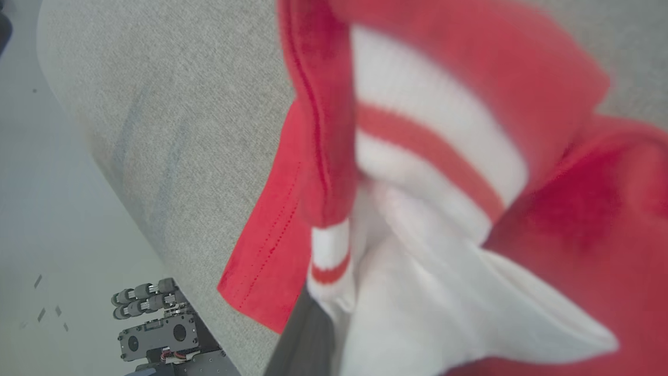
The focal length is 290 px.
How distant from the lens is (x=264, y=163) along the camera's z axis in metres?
0.138

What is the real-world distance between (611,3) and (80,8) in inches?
13.86

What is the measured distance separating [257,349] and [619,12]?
0.646ft

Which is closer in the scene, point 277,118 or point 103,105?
point 277,118

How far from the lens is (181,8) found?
0.179 meters

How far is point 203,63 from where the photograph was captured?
6.43 inches

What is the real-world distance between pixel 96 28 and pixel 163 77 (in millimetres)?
110

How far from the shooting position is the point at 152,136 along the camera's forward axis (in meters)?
0.181

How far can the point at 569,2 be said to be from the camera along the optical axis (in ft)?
0.301

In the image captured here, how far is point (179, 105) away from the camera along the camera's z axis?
0.558ft

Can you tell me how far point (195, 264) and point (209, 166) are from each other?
0.187 ft

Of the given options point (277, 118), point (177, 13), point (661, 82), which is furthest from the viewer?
point (177, 13)

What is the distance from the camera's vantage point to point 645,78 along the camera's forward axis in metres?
0.080

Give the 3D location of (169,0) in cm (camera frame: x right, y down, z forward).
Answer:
(-10.1, -11.5, 18.6)

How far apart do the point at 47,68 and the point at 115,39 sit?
4.77 inches

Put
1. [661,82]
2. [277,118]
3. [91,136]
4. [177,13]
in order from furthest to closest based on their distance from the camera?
1. [91,136]
2. [177,13]
3. [277,118]
4. [661,82]

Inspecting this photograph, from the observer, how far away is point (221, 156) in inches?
5.91

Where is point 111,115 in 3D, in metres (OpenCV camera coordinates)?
(-0.154, -0.050, 0.206)

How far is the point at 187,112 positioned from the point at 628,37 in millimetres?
191

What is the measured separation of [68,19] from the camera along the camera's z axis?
0.259 metres

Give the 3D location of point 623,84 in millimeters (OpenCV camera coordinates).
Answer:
(88, -32, 82)

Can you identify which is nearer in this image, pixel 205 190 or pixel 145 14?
pixel 205 190

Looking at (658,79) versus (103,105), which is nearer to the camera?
(658,79)
